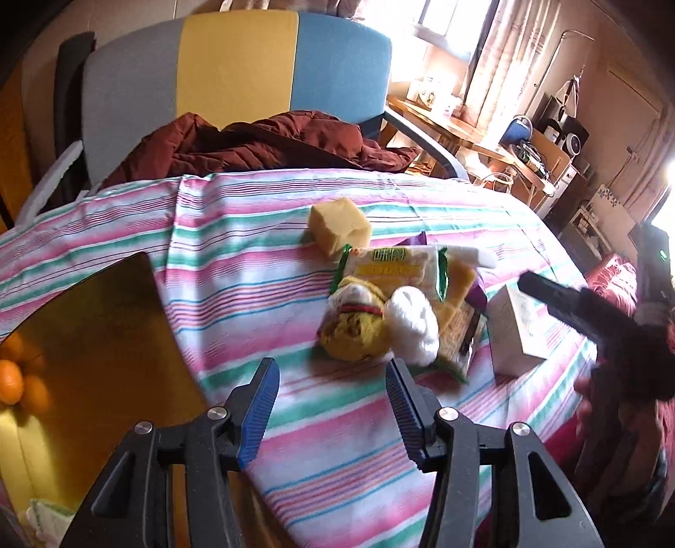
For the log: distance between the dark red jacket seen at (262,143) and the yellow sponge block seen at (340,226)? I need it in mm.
about 298 mm
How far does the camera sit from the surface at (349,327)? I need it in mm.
about 191 mm
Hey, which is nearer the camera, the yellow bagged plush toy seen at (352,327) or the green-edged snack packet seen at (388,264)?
the yellow bagged plush toy
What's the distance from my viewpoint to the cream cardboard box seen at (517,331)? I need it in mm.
about 223 mm
